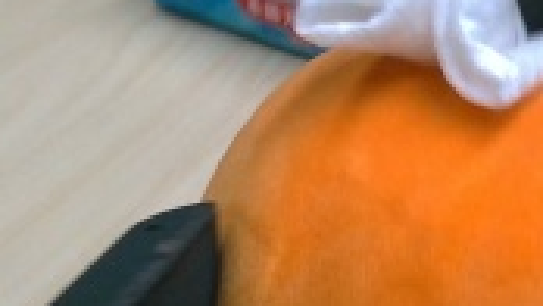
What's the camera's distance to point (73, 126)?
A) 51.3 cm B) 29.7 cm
B
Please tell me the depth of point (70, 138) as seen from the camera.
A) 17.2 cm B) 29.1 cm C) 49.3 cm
B
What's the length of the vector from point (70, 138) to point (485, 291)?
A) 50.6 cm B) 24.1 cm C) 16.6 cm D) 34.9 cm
B
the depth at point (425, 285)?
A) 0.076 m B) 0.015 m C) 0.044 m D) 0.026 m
A
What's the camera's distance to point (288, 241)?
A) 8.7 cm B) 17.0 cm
A
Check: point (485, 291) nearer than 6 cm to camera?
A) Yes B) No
B
